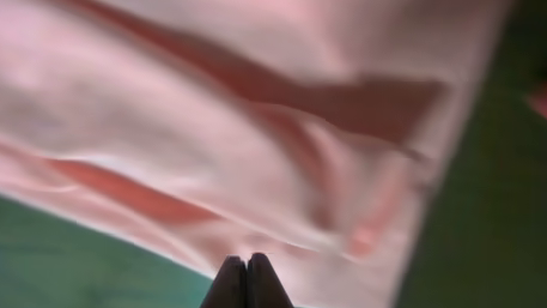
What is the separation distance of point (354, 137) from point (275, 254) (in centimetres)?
6.8

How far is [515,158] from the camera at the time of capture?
13.3cm

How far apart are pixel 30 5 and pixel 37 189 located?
0.343 ft

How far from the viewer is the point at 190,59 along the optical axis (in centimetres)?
13.0

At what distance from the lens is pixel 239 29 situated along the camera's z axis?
12.5 cm

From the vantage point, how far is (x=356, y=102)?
13.1 cm

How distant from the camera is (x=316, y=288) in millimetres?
187

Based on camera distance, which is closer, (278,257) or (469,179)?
(469,179)

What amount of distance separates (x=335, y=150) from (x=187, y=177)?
0.056m

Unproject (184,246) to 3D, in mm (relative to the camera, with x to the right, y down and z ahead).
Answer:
(-41, 43, 179)

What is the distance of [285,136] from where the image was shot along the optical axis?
135 mm

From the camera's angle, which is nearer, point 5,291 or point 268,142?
point 268,142

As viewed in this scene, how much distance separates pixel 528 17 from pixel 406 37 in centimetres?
3.0

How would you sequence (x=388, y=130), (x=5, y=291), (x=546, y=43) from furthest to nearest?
(x=5, y=291), (x=388, y=130), (x=546, y=43)

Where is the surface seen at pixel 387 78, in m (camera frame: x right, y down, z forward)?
(0.036, -0.024, 0.126)

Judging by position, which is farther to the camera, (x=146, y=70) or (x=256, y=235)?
(x=256, y=235)

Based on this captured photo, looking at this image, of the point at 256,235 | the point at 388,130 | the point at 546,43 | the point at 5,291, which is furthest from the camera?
the point at 5,291

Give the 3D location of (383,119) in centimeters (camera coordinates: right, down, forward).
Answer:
(3.7, -1.2, 13.4)

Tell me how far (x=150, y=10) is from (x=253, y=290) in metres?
0.095

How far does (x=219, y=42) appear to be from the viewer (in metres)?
0.127

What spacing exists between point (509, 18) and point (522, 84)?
0.069ft

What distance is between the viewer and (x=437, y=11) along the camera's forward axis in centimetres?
11.0

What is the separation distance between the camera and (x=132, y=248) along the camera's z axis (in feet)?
0.721
